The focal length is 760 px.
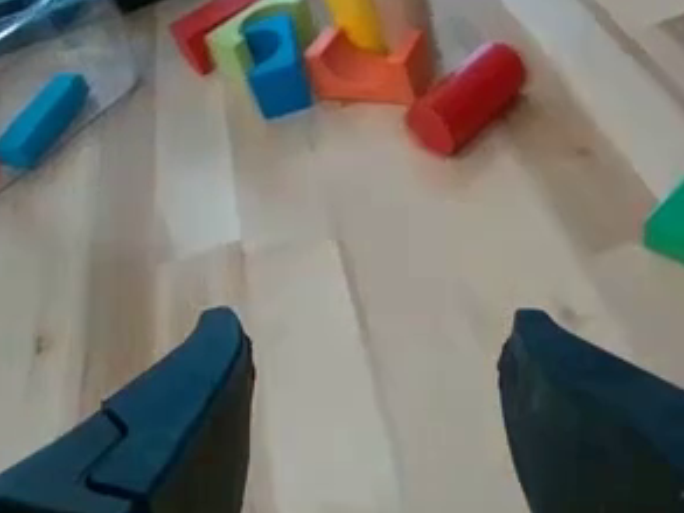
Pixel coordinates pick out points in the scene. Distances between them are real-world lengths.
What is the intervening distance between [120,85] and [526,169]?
278mm

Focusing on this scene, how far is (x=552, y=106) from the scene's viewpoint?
1.236 ft

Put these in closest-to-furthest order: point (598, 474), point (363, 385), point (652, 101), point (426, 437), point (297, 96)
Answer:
point (598, 474)
point (426, 437)
point (363, 385)
point (652, 101)
point (297, 96)

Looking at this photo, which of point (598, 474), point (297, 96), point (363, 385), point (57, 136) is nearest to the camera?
point (598, 474)

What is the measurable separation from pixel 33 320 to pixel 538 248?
9.29 inches

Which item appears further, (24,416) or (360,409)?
(24,416)

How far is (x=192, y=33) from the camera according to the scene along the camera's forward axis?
1.525 ft

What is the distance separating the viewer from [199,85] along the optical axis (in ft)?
1.547

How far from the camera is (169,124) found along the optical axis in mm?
450

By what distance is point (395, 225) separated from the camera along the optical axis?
1.137 ft

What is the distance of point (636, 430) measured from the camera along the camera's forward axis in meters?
0.072

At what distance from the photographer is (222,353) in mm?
89

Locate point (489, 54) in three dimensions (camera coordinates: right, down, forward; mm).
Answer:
(72, -99, 370)

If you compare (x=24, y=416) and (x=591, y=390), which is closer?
(x=591, y=390)

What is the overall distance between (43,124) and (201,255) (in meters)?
0.166

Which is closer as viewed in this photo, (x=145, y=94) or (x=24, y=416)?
(x=24, y=416)

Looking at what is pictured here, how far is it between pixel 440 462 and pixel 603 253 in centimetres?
11.0

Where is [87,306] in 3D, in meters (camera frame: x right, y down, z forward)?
(-0.122, 0.024, 0.357)

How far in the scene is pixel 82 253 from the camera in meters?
0.385

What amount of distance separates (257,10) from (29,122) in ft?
0.513

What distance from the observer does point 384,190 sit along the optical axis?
1.191 feet

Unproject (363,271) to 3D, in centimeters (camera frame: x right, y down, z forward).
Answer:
(0.9, 0.6, 33.1)

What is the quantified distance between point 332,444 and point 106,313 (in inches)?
5.36
